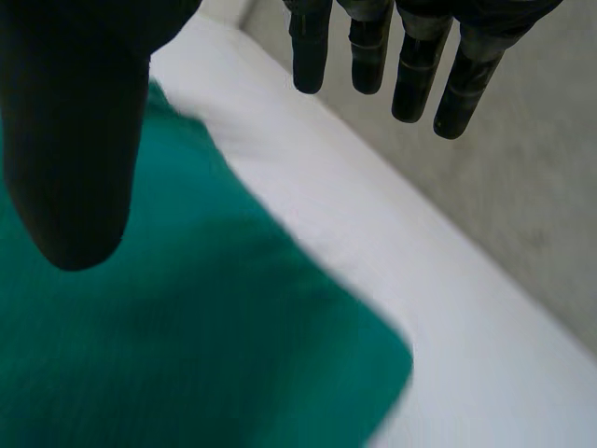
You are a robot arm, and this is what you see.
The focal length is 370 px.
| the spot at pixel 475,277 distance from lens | 0.504 m |
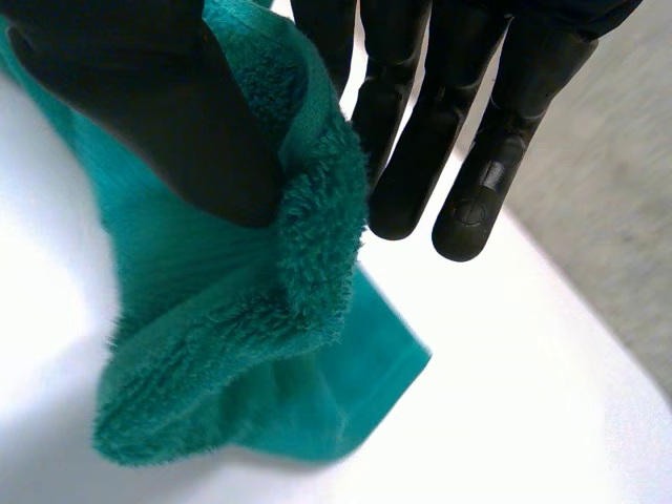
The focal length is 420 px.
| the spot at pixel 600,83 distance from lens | 0.576 m |
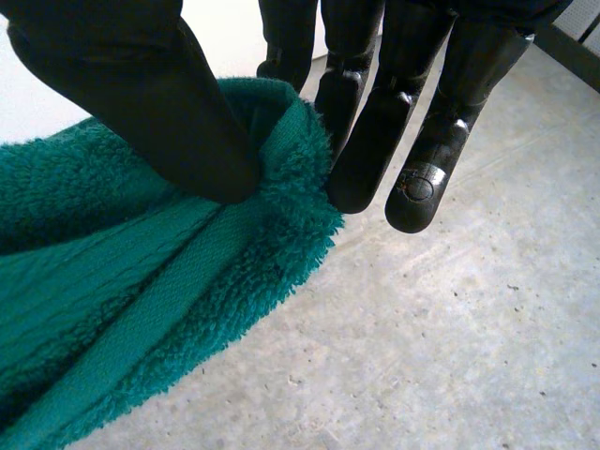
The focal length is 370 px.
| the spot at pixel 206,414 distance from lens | 0.670 m |
